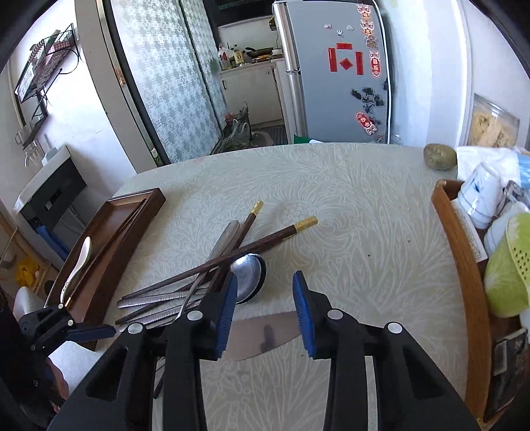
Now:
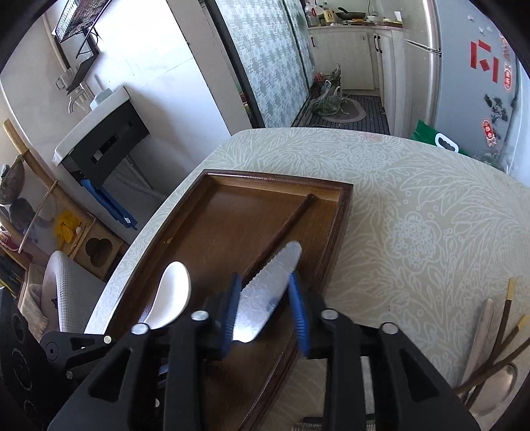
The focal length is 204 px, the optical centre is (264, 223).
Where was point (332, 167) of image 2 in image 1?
[166, 185]
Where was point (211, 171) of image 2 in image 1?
[110, 199]
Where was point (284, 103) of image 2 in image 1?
[193, 148]
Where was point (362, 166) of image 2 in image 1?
[182, 179]
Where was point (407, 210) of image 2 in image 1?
[194, 194]
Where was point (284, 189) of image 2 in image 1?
[136, 200]
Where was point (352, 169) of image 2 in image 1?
[175, 183]
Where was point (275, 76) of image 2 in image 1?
[182, 125]
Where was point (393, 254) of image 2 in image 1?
[176, 216]
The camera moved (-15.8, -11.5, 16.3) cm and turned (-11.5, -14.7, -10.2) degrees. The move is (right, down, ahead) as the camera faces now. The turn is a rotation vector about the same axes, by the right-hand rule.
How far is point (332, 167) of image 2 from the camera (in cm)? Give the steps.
Same point in image 1: (166, 185)
Lens distortion: too large to triangulate
Estimated depth ≈ 22.6 cm
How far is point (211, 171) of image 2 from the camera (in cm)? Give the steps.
Same point in image 1: (110, 199)
Lens distortion: too large to triangulate
Estimated depth ≈ 23.8 cm
